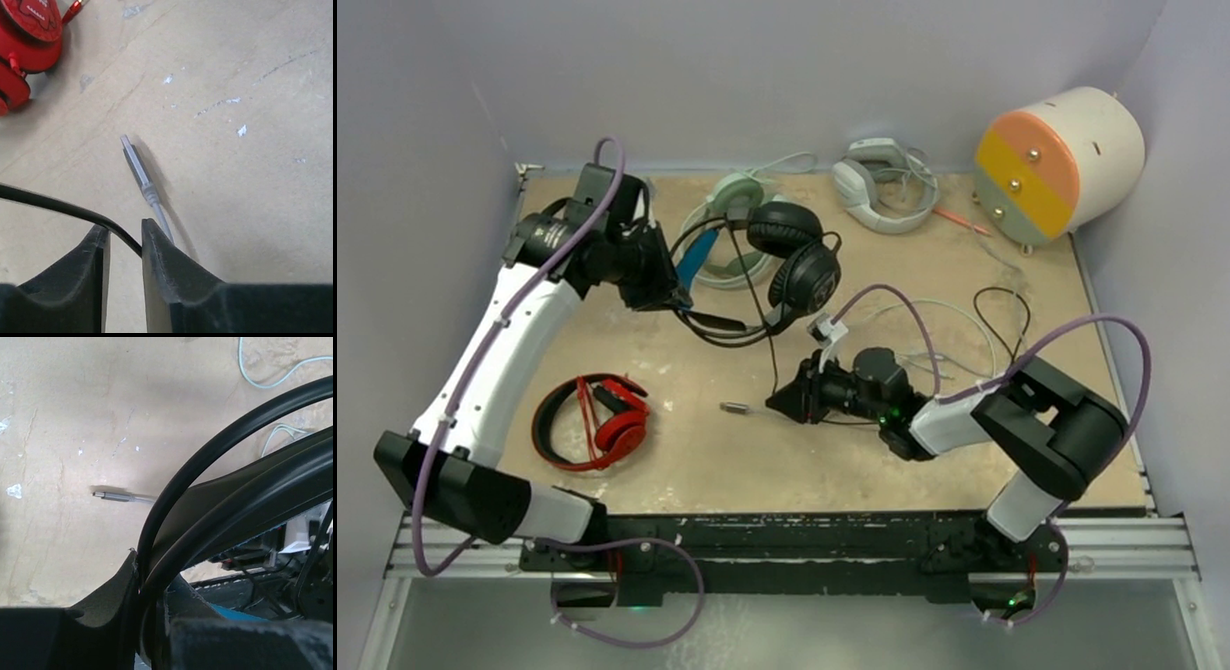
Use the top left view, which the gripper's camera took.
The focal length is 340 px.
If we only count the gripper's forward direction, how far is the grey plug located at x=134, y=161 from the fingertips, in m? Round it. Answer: I'd say 0.07 metres.
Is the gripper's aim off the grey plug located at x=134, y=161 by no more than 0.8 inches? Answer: No
